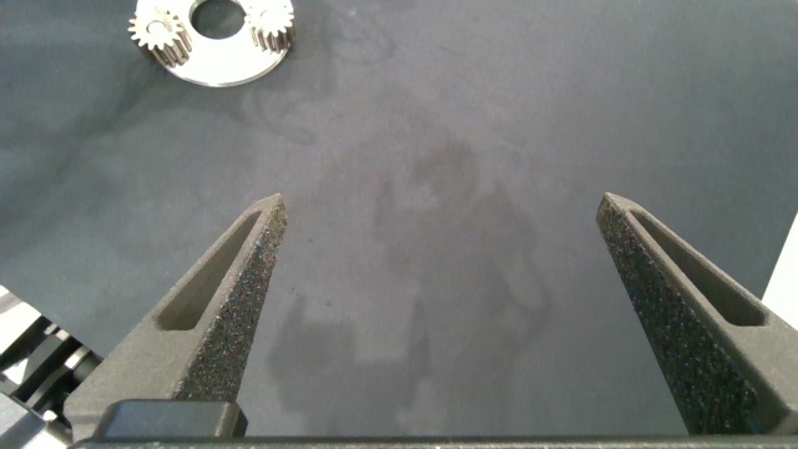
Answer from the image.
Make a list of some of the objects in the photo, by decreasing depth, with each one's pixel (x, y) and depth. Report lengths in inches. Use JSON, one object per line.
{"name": "metal planetary gear carrier", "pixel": [163, 30], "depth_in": 14.4}
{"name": "shiny metal part", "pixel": [272, 29], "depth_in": 14.4}
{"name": "shiny metal part", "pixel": [158, 34], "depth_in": 14.2}

